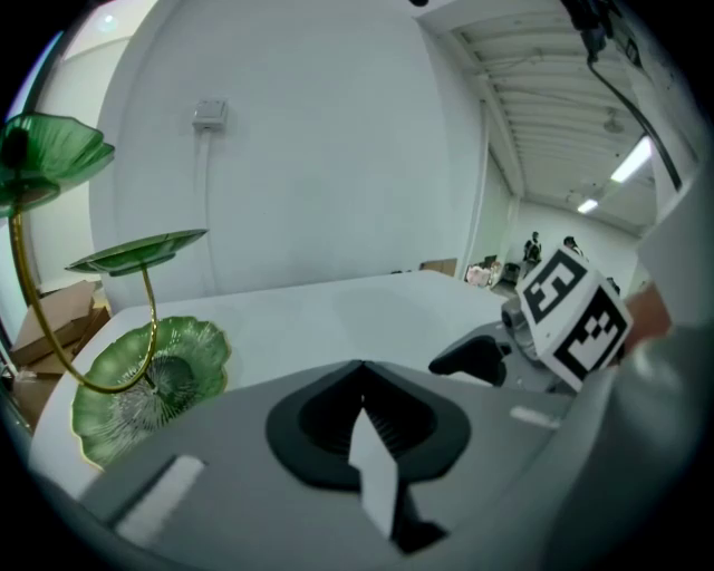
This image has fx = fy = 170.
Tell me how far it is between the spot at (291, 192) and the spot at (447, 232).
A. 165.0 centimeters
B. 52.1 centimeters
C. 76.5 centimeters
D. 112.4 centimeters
D.

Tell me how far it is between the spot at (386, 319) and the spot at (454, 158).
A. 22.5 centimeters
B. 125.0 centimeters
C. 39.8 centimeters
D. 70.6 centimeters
B.

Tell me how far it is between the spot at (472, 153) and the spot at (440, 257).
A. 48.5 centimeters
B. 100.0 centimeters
B.

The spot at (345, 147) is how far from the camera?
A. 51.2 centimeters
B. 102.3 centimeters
A.

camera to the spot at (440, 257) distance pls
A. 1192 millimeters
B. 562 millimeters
A.

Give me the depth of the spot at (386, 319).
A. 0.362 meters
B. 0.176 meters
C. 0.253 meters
A.

